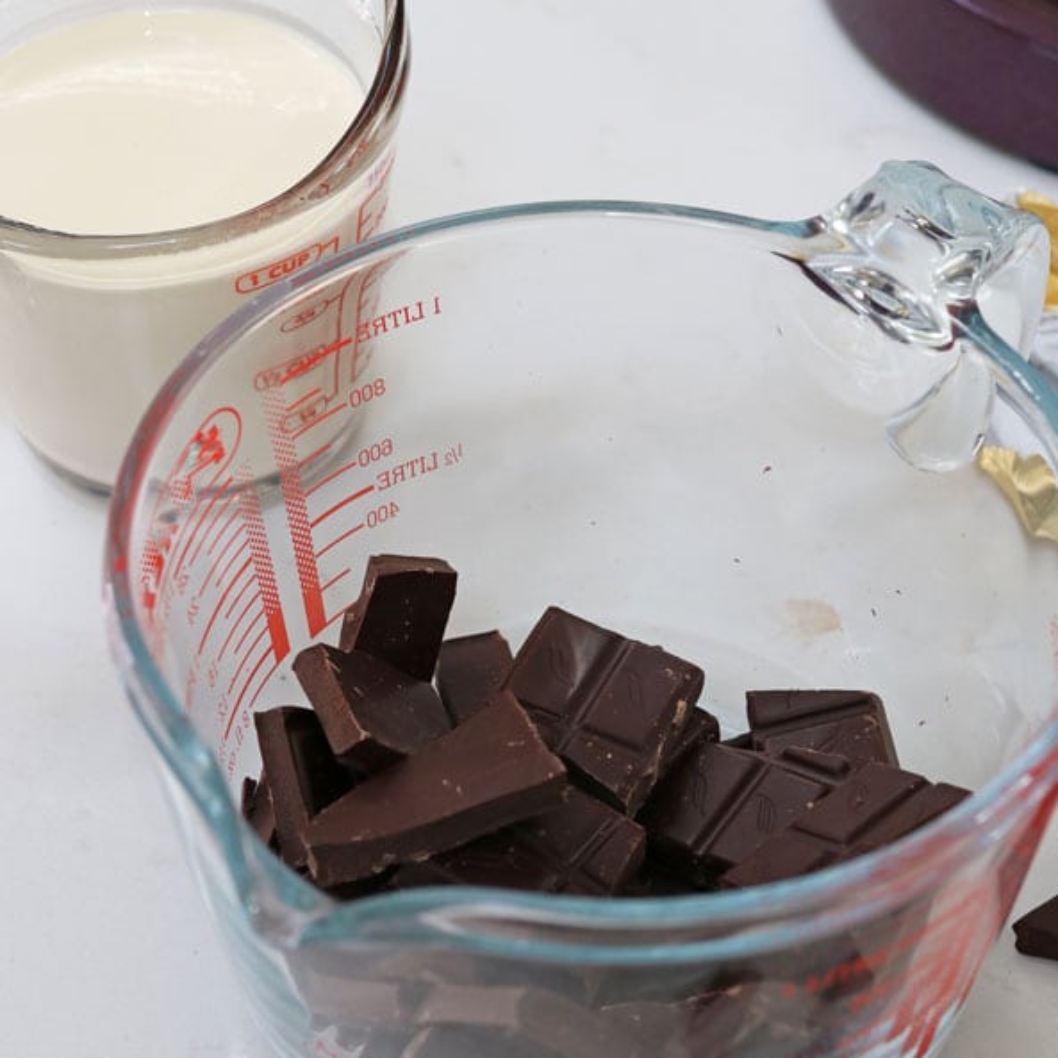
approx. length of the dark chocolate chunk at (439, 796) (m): 0.041
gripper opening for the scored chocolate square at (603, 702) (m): 0.033
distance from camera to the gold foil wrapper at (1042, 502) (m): 0.540
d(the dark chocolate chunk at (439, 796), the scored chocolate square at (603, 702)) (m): 0.048
